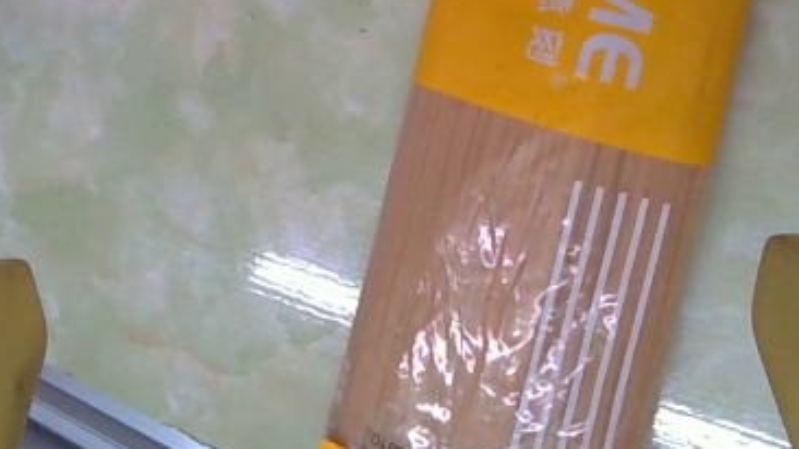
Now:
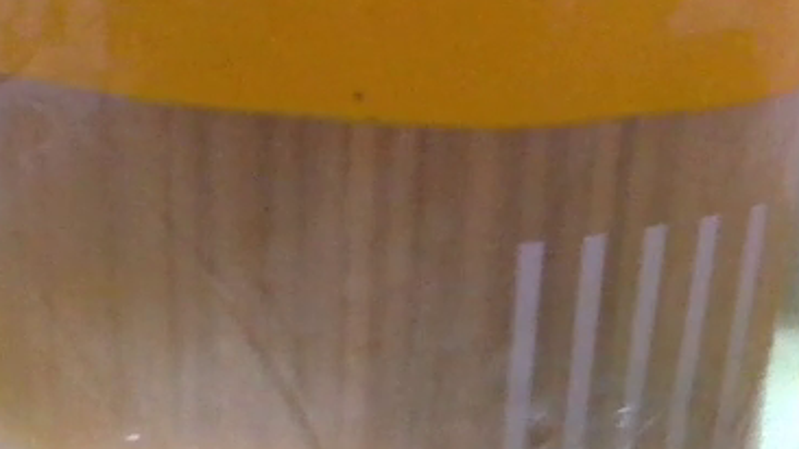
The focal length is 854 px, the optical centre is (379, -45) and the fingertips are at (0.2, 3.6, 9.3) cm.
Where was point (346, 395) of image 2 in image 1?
[510, 222]
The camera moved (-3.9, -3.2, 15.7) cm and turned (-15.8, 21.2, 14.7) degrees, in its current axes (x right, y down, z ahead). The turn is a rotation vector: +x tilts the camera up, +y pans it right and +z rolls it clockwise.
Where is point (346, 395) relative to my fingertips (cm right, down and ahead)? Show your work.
In image 1: (510, 222)
Lens distortion: small
Without the rotation = (510, 222) rotated by (15.8, -21.2, -14.7) degrees = (224, -21)
Disparity in y = -21 − 395 = -416 px
Pixels from centre = -21 − (-45) = 24 px
Depth = (focal length × move down − pixels from centre × move ahead) / disparity = (854 × (-3.2) − 24 × 15.7) / (-416) = (-2732.8 − 376.8) / (-416) = -3109.6 / (-416) = 7.5 cm
Right of the camera = (x − centre x) × depth / focal length = (346 − 379) × 7.5 / 854 = -0.3 cm
Down from the camera = (y − centre y) × depth / focal length = (395 − (-45)) × 7.5 / 854 = 3.9 cm
Offset = (right, down, depth) − fingertips = (-0.3, 3.9, 7.5) − (0.2, 3.6, 9.3) = (-0.5, 0.3, -1.8) cm
If I closed now, would that point be between the fingertips? yes
